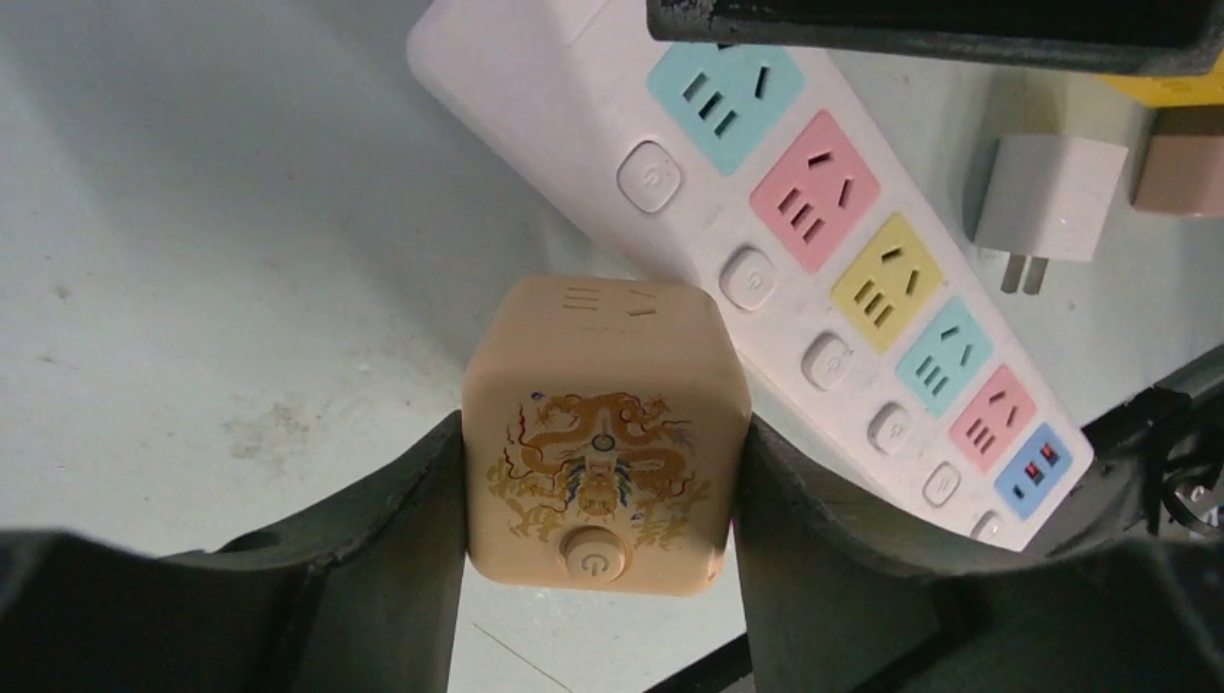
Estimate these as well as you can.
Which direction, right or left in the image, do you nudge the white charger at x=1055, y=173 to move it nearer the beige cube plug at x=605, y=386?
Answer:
left
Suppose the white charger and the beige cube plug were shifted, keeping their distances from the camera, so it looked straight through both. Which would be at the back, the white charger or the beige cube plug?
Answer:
the white charger
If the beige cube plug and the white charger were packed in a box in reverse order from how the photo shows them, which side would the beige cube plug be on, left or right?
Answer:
right
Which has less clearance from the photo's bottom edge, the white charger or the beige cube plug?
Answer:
the beige cube plug
